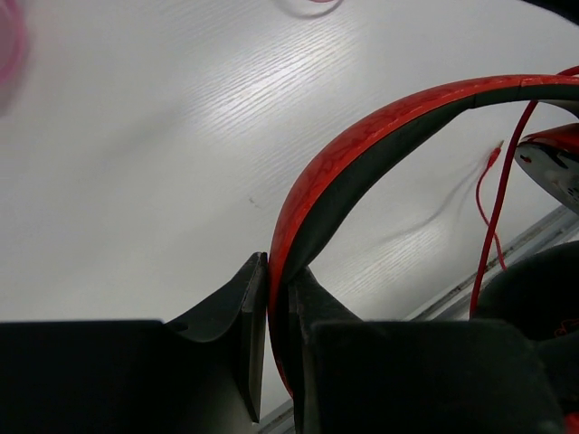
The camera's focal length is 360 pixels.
(1) What's the range from the camera to the spot at (254, 379)?
Solution: 8.9 cm or so.
(2) From the spot at (123, 282), how far is the spot at (49, 183)?
Solution: I get 11.0 cm.
(3) For this image, determine the depth of the spot at (241, 153).
Solution: 34.0 cm.
(4) What's the distance to the spot at (49, 183) from the camera position?
Solution: Roughly 31.4 cm.
